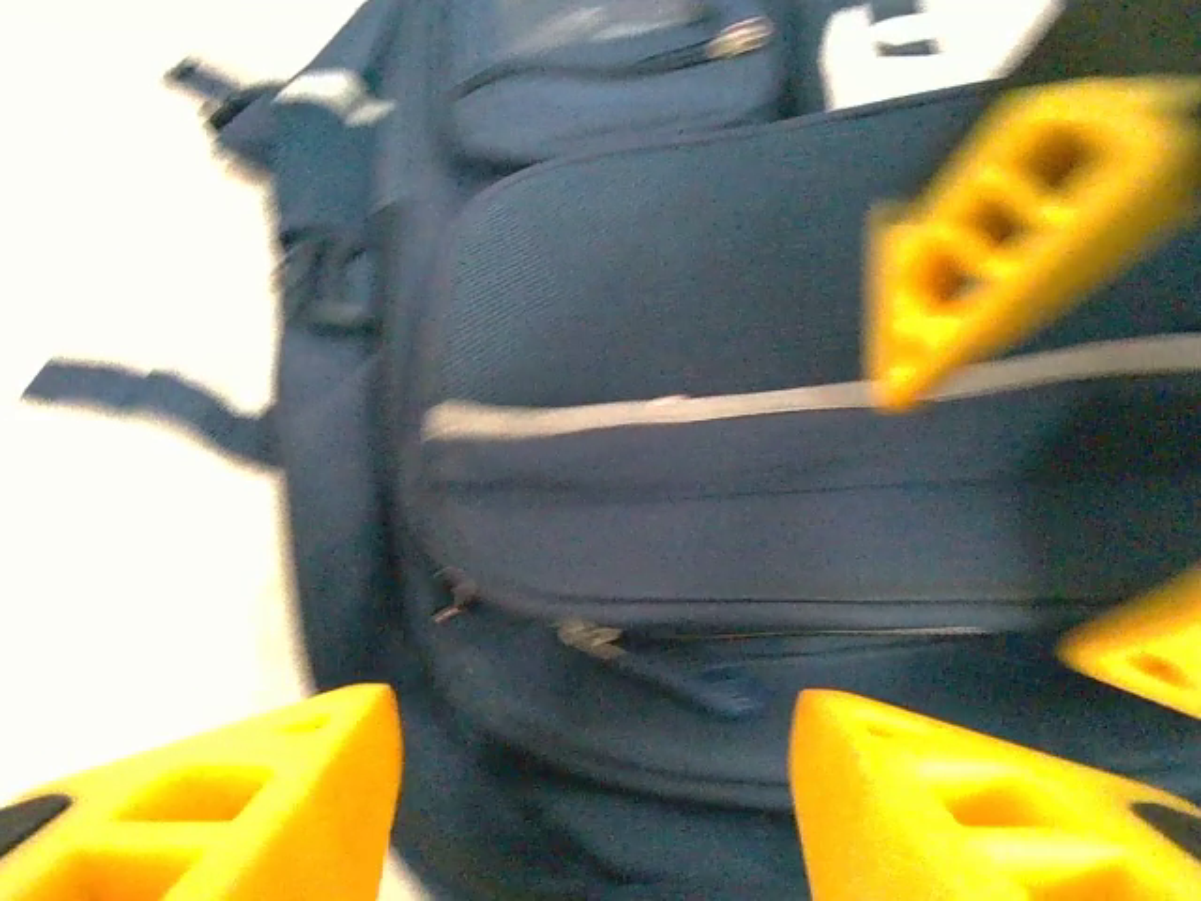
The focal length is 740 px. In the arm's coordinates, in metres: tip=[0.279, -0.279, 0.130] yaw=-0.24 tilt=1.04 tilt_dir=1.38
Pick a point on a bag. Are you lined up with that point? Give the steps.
Bag: pixel (607, 507)
Where the gripper would land if it went straight down: (618, 810)
Gap right in the image ~ -0.001 m
Gap up in the image ~ 0.060 m
Image right, in the arm's axes = (cos(yaw), sin(yaw)) = (cos(-0.24), sin(-0.24)) = (0.971, -0.238)
Image up, in the arm's axes = (-sin(yaw), cos(yaw)) = (0.238, 0.971)
Move = gap right * image right + gap up * image up = -0.001 * (0.971, -0.238) + 0.060 * (0.238, 0.971) = (0.013, 0.058) m
Target = tip + move = (0.279, -0.279) + (0.013, 0.058) = (0.292, -0.221) m
Distance to move = sqrt(0.013**2 + 0.058**2) = 0.059 m
Lined up (within 0.02 m)? 0.059 >= 0.02, so no
